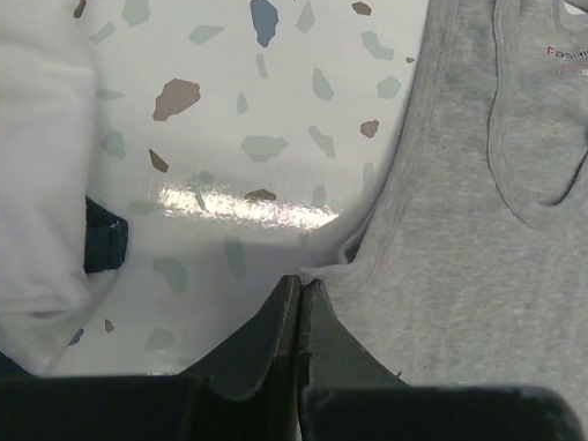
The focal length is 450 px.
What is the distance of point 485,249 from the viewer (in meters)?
0.251

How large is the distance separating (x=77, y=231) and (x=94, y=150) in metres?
0.038

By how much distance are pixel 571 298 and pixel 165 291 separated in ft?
0.822

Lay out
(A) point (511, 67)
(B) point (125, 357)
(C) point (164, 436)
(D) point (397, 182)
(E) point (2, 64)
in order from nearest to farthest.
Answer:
(C) point (164, 436) < (E) point (2, 64) < (B) point (125, 357) < (D) point (397, 182) < (A) point (511, 67)

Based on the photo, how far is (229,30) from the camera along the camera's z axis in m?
0.193

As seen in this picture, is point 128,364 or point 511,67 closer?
point 128,364

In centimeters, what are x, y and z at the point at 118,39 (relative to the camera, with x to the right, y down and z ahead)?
(-6.8, -7.1, 17.9)

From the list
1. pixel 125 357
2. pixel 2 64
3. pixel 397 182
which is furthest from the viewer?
pixel 397 182

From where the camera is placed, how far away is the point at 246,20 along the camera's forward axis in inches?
7.71

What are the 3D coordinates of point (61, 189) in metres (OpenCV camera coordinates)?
(-0.077, -0.010, 0.154)

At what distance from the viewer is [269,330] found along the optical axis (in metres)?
0.098

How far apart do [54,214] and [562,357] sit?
29.7cm

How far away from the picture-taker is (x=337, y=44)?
211 mm

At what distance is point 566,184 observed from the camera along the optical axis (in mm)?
272

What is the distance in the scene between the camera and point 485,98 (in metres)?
0.245

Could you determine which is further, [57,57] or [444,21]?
[444,21]

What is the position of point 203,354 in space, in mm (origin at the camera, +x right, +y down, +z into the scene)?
(-38, 58, 198)

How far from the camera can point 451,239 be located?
0.242 meters

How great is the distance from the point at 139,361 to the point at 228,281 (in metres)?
0.048

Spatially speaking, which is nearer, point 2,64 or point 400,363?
point 2,64

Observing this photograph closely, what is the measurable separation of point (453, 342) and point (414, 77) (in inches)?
5.74

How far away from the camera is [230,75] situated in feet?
0.639

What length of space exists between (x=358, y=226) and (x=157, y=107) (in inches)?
4.17
